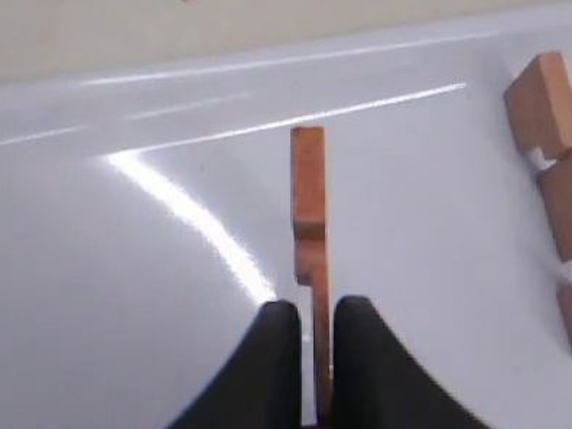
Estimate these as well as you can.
Out of the point at x=194, y=117 and the thin notched held stick at x=309, y=194, the one further from the camera is the point at x=194, y=117.
The point at x=480, y=29 lies at roughly 8.2 inches from the camera.
The distance between the lens and the point at x=483, y=282 is 7.7 inches.
The estimated depth of the point at x=435, y=376 from the camera is 7.4 inches.
The distance from the camera to the point at x=332, y=103 is 7.9 inches.
The thin notched held stick at x=309, y=194 and the point at x=480, y=29 are 4.8 inches apart.
From the viewpoint of this photo, the point at x=434, y=129 is 7.9 inches away.
Going straight from the point at x=434, y=129 to the point at x=551, y=422 covers 3.3 inches.
